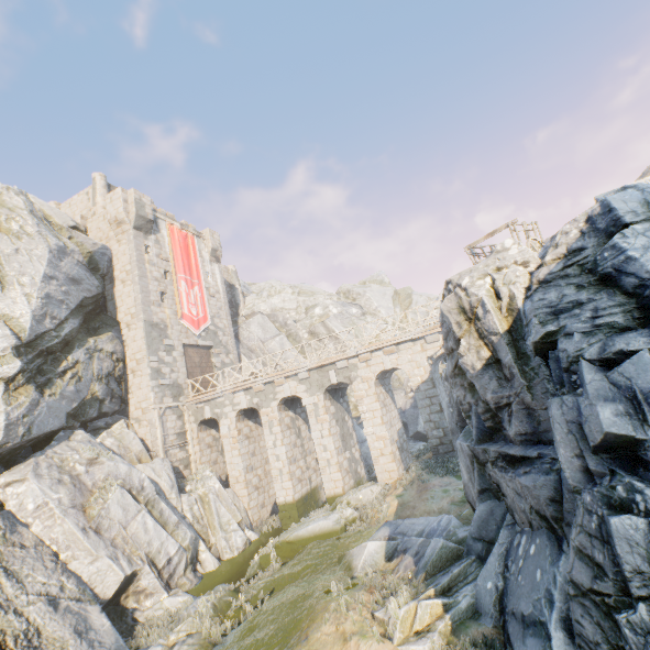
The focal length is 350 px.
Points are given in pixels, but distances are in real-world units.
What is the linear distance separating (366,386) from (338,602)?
1069 centimetres

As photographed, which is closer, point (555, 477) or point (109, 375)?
point (555, 477)

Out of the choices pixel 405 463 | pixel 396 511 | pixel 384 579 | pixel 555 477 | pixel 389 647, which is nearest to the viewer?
pixel 555 477

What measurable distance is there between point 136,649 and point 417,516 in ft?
34.2

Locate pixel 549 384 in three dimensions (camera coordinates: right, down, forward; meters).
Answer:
(4.34, 1.14, 6.83)

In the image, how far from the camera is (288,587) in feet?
37.5

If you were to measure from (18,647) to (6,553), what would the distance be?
9.80 ft

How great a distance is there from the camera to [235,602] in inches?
458

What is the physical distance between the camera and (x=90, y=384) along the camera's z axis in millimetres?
18566

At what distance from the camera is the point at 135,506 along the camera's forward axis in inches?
603

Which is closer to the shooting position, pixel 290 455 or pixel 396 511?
pixel 396 511

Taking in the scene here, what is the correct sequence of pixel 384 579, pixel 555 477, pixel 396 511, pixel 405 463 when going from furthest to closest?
pixel 405 463 > pixel 396 511 > pixel 384 579 > pixel 555 477

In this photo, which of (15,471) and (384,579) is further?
(15,471)

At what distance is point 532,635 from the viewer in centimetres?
600

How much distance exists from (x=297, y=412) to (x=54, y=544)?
1281 cm

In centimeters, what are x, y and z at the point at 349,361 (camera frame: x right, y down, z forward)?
(132, 196, 1918)

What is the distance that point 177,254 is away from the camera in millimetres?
26401

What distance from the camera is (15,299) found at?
50.8 ft

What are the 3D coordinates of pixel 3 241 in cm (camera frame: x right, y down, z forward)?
(-1532, -400, 1672)

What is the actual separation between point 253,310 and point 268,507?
20.8m

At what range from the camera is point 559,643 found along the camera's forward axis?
5.46 m

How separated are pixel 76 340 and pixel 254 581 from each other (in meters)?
15.0

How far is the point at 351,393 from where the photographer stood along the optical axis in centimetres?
3406
